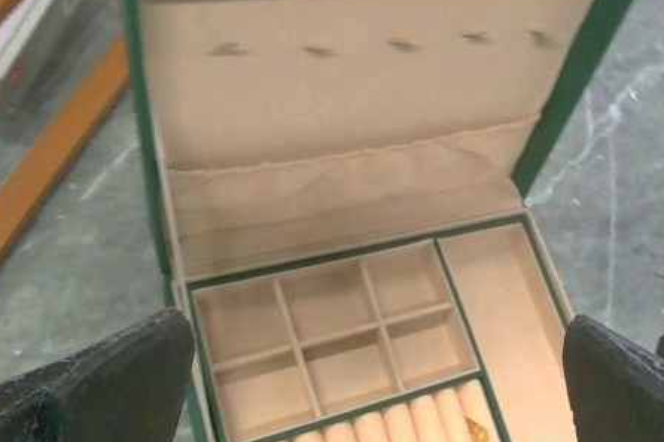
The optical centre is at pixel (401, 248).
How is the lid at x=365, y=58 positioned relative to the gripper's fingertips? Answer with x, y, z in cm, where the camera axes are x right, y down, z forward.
-1.1, -10.4, 14.6

